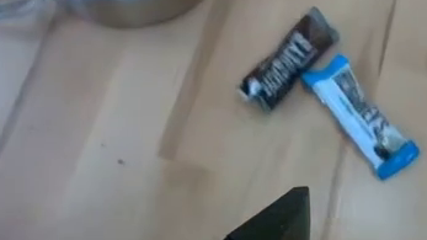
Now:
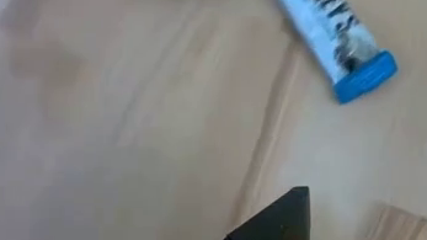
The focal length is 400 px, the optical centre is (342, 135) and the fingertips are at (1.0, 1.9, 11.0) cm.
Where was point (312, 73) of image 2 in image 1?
[359, 160]
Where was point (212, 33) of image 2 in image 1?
[289, 142]
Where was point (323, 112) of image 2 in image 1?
[369, 188]
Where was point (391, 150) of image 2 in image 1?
[420, 211]
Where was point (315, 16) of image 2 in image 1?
[359, 124]
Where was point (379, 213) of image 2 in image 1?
out of view
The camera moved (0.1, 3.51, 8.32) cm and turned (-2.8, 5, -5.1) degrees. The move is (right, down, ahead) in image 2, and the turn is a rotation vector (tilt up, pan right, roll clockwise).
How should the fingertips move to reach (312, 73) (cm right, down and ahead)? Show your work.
Match in image 1: (359, 160)
Lens distortion: small
Corrected for the turn = (359, 160) rotated by (2.8, -5, 5.1) degrees = (323, 140)
Shift in y = 140 - 73 = 67 px
Pixels from centre = 140 - 135 = 5 px
Depth = (focal length * move down - pixels from centre * move ahead) / shift = (400 * 3.51 - 5 * 8.32) / 67 = (1404 - 41.6) / 67 = 1362.4 / 67 = 20.3 cm
Right of the camera = (x - centre x) * depth / focal length = (312 - 342) * 20.3 / 400 = -1.5 cm
Down from the camera = (y - centre y) * depth / focal length = (73 - 135) * 20.3 / 400 = -3.1 cm
From the fingertips = (right, down, depth) - fingertips = (-1.5, -3.1, 20.3) - (1.0, 1.9, 11.0) = (-2.5, -5.0, 9.3) cm
If I closed now, would that point be between the fingertips? no
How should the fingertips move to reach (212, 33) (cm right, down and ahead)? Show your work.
Match in image 1: (289, 142)
Lens distortion: small
Corrected for the turn = (289, 142) rotated by (2.8, -5, 5.1) degrees = (253, 116)
Shift in y = 116 - 33 = 83 px
Pixels from centre = 116 - 135 = -19 px
Depth = (focal length * move down - pixels from centre * move ahead) / shift = (400 * 3.51 - (-19) * 8.32) / 83 = (1404 - (-158.08)) / 83 = 1562.08 / 83 = 18.8 cm
Right of the camera = (x - centre x) * depth / focal length = (212 - 342) * 18.8 / 400 = -6.1 cm
Down from the camera = (y - centre y) * depth / focal length = (33 - 135) * 18.8 / 400 = -4.8 cm
From the fingertips = (right, down, depth) - fingertips = (-6.1, -4.8, 18.8) - (1.0, 1.9, 11.0) = (-7.1, -6.7, 7.8) cm
If I closed now, would that point be between the fingertips? no
